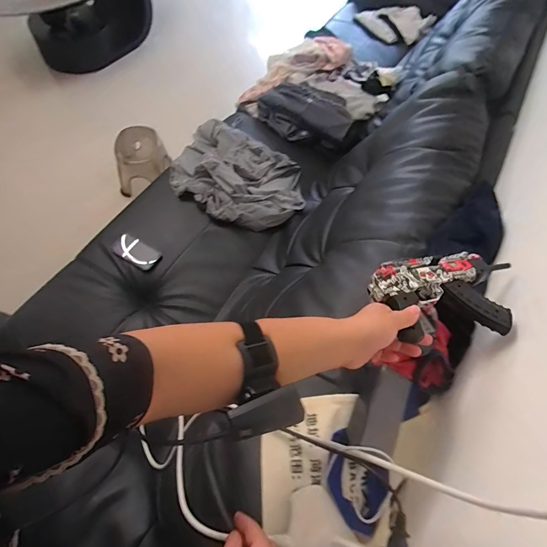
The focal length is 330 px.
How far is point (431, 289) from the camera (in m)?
0.454
